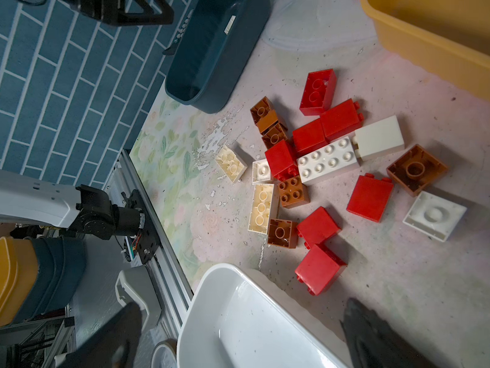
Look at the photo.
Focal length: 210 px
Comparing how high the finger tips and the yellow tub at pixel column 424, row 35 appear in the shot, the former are lower.
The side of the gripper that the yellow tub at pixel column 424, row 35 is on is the right.
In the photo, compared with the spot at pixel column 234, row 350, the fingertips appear higher.
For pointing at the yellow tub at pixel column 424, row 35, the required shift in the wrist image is up.
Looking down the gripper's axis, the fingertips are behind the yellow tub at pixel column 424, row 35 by 140mm.
